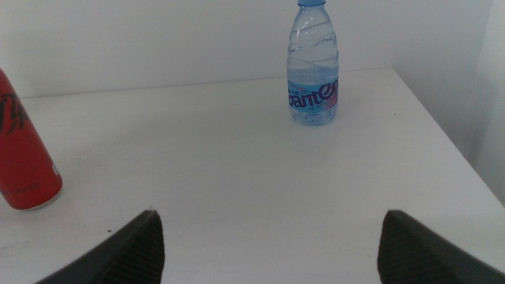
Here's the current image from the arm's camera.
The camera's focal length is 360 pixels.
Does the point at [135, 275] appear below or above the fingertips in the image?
In the image, the point at [135, 275] is below the fingertips.
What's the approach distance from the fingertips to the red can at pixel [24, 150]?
About 225 millimeters along the axis.
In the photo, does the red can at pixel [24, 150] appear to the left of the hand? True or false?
true
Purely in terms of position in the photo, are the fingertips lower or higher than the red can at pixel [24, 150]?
In the photo, the fingertips appear lower than the red can at pixel [24, 150].
